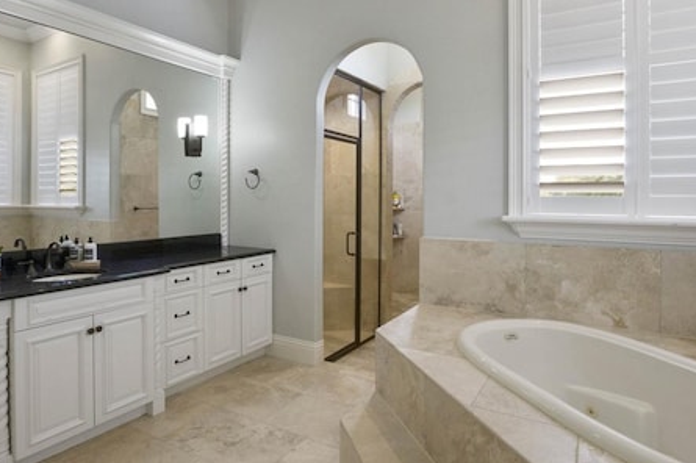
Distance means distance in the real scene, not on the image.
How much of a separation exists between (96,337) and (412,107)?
4592 mm

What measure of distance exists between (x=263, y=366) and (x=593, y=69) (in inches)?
112

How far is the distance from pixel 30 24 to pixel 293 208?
196 centimetres

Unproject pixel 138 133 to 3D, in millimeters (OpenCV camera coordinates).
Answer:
(-1431, -672, 2887)

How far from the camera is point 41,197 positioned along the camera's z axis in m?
2.42

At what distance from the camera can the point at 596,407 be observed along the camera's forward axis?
6.63 ft

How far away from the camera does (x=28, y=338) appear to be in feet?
6.40

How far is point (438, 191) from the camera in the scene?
8.97ft

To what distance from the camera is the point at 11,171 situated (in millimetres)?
2280

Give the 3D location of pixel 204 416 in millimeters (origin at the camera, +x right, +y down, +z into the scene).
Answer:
(-830, 1048, 2580)

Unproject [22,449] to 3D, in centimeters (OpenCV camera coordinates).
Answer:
(-145, 96, 197)

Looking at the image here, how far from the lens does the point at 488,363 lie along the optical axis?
68.5 inches

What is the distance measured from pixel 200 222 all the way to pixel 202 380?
1.15 m

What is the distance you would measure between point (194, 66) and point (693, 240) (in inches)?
128

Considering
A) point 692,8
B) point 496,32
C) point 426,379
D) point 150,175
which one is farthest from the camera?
point 150,175

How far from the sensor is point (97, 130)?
8.64 feet

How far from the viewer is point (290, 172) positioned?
332 centimetres

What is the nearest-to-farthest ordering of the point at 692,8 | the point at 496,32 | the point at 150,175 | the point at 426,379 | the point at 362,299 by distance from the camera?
the point at 426,379 → the point at 692,8 → the point at 496,32 → the point at 150,175 → the point at 362,299

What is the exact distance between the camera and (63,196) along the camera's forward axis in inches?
99.0

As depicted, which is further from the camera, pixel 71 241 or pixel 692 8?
pixel 71 241

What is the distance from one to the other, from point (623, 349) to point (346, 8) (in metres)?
2.58

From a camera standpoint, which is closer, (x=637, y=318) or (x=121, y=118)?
(x=637, y=318)

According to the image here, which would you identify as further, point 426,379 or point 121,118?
point 121,118
